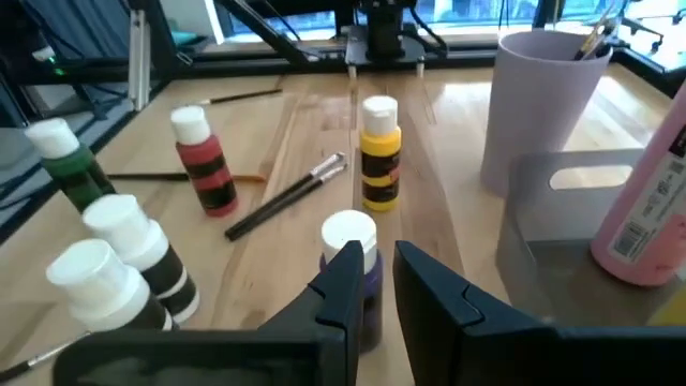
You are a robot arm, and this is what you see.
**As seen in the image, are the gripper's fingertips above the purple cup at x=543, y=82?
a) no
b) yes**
a) no

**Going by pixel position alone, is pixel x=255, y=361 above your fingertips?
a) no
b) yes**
a) no

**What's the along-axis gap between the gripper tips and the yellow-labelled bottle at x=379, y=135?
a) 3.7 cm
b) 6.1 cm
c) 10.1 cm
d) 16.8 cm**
d) 16.8 cm

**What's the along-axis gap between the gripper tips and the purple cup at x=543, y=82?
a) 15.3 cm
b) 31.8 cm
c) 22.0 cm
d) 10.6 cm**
a) 15.3 cm

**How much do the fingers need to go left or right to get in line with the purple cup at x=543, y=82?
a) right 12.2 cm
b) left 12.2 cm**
a) right 12.2 cm

